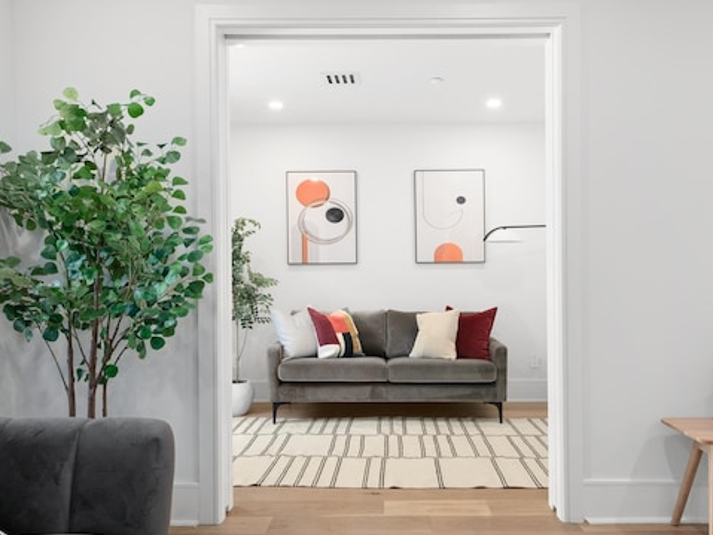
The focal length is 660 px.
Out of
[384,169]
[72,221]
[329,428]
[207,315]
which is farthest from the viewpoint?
[384,169]

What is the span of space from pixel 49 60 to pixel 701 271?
2892 millimetres

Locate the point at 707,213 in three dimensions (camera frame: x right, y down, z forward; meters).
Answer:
(1.48, -0.23, 2.70)

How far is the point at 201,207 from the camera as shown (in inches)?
111

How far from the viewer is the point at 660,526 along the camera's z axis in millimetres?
2657

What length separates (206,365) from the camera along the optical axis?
282 centimetres

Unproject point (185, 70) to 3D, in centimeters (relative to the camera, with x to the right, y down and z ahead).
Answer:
(-71, -82, 285)

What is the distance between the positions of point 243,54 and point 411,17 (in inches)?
71.4

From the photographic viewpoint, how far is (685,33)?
2.71 metres

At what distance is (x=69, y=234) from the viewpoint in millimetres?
2432

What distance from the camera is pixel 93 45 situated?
9.45ft

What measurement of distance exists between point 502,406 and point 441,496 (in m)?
2.19

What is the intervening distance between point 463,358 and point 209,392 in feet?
9.25

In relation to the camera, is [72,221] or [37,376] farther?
[37,376]

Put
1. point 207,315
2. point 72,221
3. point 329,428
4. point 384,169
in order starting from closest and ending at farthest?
point 72,221, point 207,315, point 329,428, point 384,169

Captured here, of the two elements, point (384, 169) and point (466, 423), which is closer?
point (466, 423)

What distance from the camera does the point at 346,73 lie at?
467 centimetres

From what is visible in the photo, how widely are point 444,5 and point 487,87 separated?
2.31m

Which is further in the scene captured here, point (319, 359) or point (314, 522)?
point (319, 359)

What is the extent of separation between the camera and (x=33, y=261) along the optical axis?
9.44 feet

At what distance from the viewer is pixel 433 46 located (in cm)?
412

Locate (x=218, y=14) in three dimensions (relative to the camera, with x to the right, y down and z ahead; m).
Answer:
(-0.57, -1.05, 2.82)

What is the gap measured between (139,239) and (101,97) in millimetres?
858
